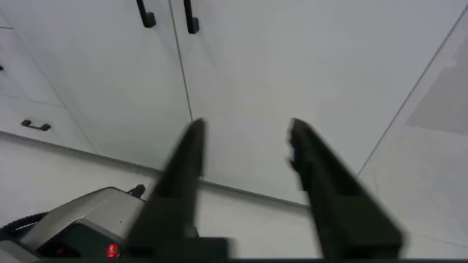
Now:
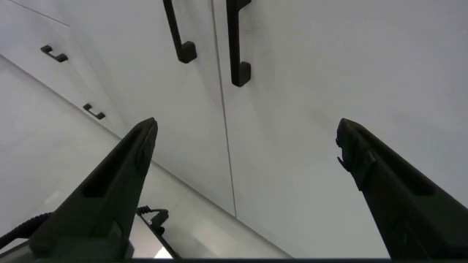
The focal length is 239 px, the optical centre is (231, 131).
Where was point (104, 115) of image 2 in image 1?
[49, 126]
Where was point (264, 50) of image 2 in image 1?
[206, 3]
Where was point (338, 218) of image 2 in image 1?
[277, 123]
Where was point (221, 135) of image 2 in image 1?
[181, 91]
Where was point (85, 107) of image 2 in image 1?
[23, 123]
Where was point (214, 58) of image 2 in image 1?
[170, 20]
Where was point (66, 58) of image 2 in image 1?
[1, 68]
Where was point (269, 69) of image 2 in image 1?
[211, 15]
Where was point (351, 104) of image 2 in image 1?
[262, 23]
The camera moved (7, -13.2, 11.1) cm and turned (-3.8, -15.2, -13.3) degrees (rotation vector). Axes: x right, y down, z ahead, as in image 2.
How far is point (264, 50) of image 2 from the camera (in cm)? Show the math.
Match in image 1: (206, 3)
Lens distortion: small
Without the rotation = (206, 3) rotated by (3.8, 15.2, 13.3) degrees = (304, -17)
Shift in y = -17 − 50 = -67 px
Pixels from centre = -17 − 131 = -148 px
Depth = (focal length × move down − pixels from centre × move ahead) / shift = (239 × (-13.2) − (-148) × 11.1) / (-67) = (-3154.8 − (-1642.8)) / (-67) = -1512 / (-67) = 22.6 cm
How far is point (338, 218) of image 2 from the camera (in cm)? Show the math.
Match in image 1: (277, 123)
Lens distortion: small
Without the rotation = (277, 123) rotated by (3.8, 15.2, 13.3) degrees = (350, 125)
Shift in y = 125 − 218 = -93 px
Pixels from centre = 125 − 131 = -6 px
Depth = (focal length × move down − pixels from centre × move ahead) / shift = (239 × (-13.2) − (-6) × 11.1) / (-93) = (-3154.8 − (-66.6)) / (-93) = -3088.2 / (-93) = 33.2 cm
